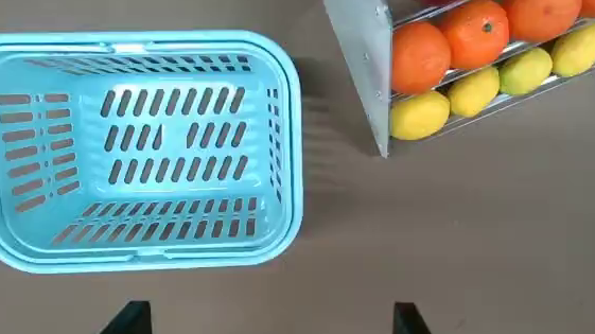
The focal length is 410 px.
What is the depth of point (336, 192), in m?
0.606
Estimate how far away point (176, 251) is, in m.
0.428
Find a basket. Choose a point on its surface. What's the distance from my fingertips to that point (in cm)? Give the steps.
Where the fingertips would meet: at (274, 309), depth ≈ 15.6 cm
Basket: at (129, 259), depth ≈ 42.0 cm
Ahead = object depth - fingertip depth = 42.0 - 15.6 = 26.4 cm
Right of the fingertips ≈ -16.2 cm
Down from the fingertips ≈ 3.5 cm
Total distance = √(ahead² + right² + down²) = √(26.4² + (-16.2)² + 3.5²) = 31.2 cm
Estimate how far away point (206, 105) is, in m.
0.568
